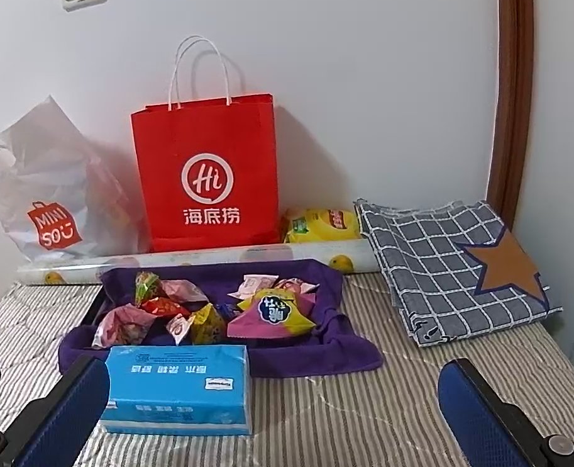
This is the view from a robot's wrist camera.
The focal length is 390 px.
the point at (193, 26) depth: 594 millimetres.
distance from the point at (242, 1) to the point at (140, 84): 235 millimetres.
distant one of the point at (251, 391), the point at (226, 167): The point at (226, 167).
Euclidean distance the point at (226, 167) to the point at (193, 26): 266 millimetres.
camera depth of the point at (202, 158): 595 millimetres.
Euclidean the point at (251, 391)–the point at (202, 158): 362 millimetres.
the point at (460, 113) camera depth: 685 millimetres.
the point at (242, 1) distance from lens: 580 millimetres.
